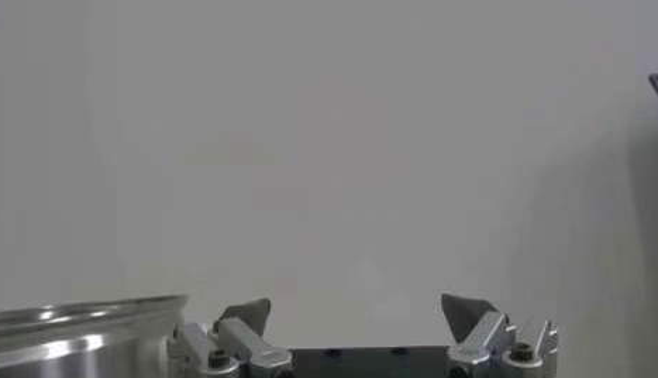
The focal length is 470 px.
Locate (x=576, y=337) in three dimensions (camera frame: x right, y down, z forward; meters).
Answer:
(0.356, 0.213, 0.643)

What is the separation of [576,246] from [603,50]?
311mm

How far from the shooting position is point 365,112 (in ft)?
2.25

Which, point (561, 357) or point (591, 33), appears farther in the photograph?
point (591, 33)

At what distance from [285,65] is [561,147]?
43.1 cm

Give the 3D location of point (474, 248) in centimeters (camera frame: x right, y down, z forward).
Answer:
(21.0, 8.7, 66.2)

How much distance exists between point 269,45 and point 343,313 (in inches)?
15.85

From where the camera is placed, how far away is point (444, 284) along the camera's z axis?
654 millimetres

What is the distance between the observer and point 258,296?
649 mm

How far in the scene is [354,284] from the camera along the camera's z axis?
65.4 centimetres

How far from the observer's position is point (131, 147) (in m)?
0.67

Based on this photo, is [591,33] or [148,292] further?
[591,33]

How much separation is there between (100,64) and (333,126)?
346 mm

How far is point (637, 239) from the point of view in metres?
0.67

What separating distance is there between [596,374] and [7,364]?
70.1 cm

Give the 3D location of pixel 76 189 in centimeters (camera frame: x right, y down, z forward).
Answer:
(-35.2, 0.1, 65.8)

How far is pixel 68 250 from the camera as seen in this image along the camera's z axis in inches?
25.47

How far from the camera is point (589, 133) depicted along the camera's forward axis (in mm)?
693

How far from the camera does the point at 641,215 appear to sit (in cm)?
67.5

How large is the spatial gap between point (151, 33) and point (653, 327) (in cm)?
84.9
